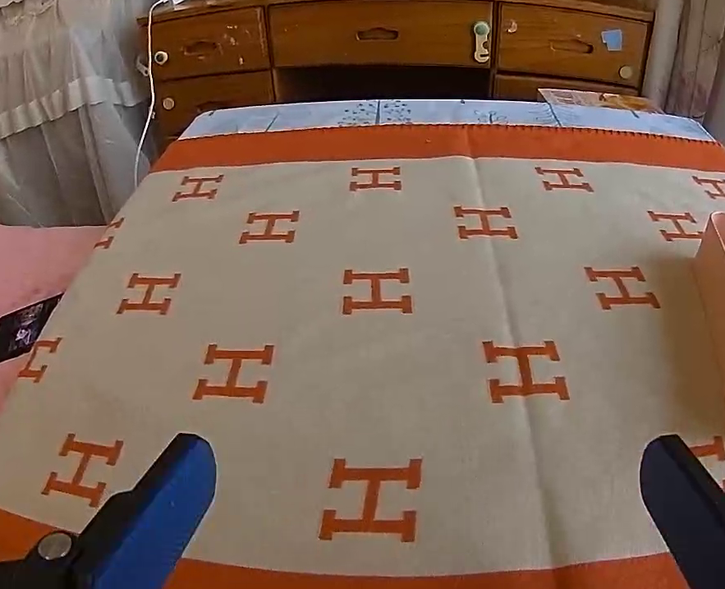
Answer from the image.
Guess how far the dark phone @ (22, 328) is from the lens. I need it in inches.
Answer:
Maybe 21.5 in.
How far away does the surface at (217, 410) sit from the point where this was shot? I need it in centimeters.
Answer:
Approximately 27.8 cm.
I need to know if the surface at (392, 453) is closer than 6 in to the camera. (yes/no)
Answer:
No
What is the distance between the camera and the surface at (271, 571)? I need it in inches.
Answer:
Looks like 8.2 in.
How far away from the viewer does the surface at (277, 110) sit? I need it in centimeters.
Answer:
59.3 cm, roughly.
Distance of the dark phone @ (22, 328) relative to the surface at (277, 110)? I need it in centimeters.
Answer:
Approximately 43.1 cm.
